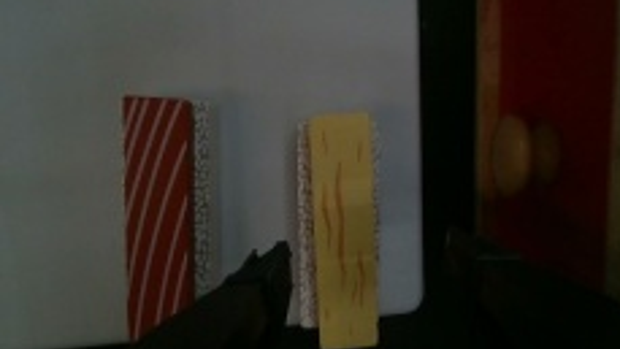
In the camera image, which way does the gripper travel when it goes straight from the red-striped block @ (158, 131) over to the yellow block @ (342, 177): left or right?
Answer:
right
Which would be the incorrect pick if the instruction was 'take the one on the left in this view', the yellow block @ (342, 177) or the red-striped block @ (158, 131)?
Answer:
the yellow block
